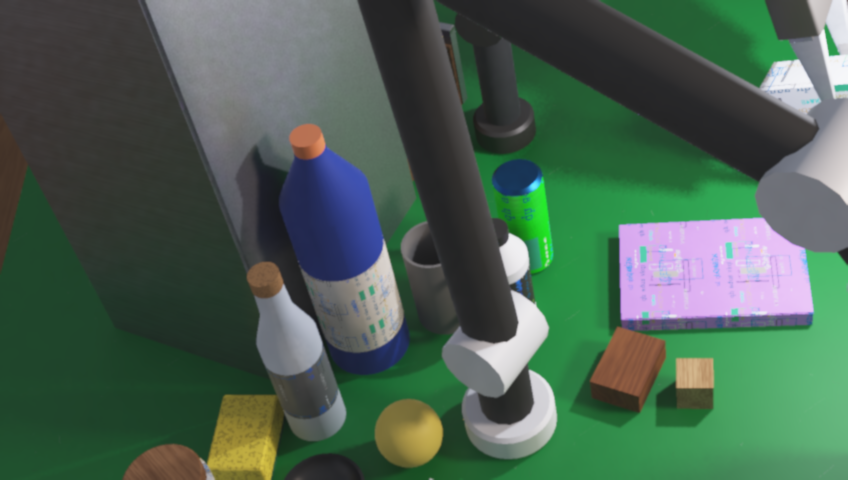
How far away does the surface at <61, 415> sit from the point where this was shot? Report lengths in m.
1.47
From where this photo was taken, how far away is the can @ <524, 208>? Report lengths in m.
1.41
From the camera's point of view, which is nearer: the block @ <628, 369> or the surface at <444, 18>?
block @ <628, 369>
Distance of the cube @ <694, 383> from the lens? Report lengths in m.
1.32
